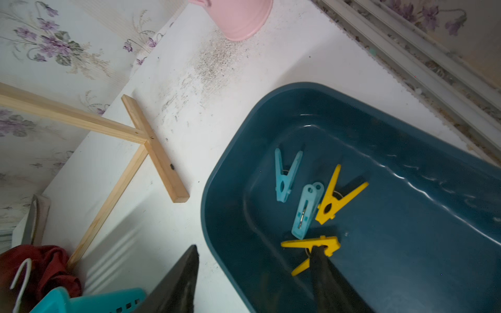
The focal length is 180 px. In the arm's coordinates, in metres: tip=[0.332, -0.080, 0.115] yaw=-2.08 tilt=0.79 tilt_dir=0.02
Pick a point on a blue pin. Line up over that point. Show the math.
Blue pin: at (284, 179)
Spot straight below the gripper: (296, 227)
Error right in the image: about -0.011 m
Error up in the image: about 0.045 m
Image right, in the arm's axes = (cos(yaw), sin(yaw)) = (cos(-2.08), sin(-2.08)) = (-0.487, -0.873)
Image up, in the arm's axes = (-sin(yaw), cos(yaw)) = (0.873, -0.487)
Move = error right * image right + error up * image up = -0.011 * (-0.487, -0.873) + 0.045 * (0.873, -0.487) = (0.045, -0.012) m
New position = tip + move = (0.332, -0.080) + (0.045, -0.012) = (0.377, -0.092) m
Length of the move = sqrt(0.045^2 + (-0.012)^2) = 0.047 m
Lined up already (within 0.02 m)? 0.047 >= 0.02, so no
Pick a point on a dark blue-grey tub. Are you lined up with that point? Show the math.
Dark blue-grey tub: at (418, 229)
Spot straight below the gripper: (296, 227)
Error right in the image: about 0.098 m
Error up in the image: about 0.004 m
Image right, in the arm's axes = (cos(yaw), sin(yaw)) = (cos(-2.08), sin(-2.08)) = (-0.487, -0.873)
Image up, in the arm's axes = (-sin(yaw), cos(yaw)) = (0.873, -0.487)
Move = error right * image right + error up * image up = 0.098 * (-0.487, -0.873) + 0.004 * (0.873, -0.487) = (-0.044, -0.088) m
New position = tip + move = (0.332, -0.080) + (-0.044, -0.088) = (0.288, -0.168) m
Length of the move = sqrt((-0.044)^2 + (-0.088)^2) = 0.098 m
Lined up (within 0.02 m)? 0.098 >= 0.02, so no
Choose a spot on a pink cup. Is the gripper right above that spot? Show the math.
Pink cup: at (239, 16)
Spot straight below the gripper: (296, 227)
Error right in the image: about -0.069 m
Error up in the image: about 0.264 m
Image right, in the arm's axes = (cos(yaw), sin(yaw)) = (cos(-2.08), sin(-2.08)) = (-0.487, -0.873)
Image up, in the arm's axes = (-sin(yaw), cos(yaw)) = (0.873, -0.487)
Move = error right * image right + error up * image up = -0.069 * (-0.487, -0.873) + 0.264 * (0.873, -0.487) = (0.264, -0.068) m
New position = tip + move = (0.332, -0.080) + (0.264, -0.068) = (0.596, -0.148) m
Length of the move = sqrt(0.264^2 + (-0.068)^2) = 0.273 m
Lined up (within 0.02 m)? 0.273 >= 0.02, so no
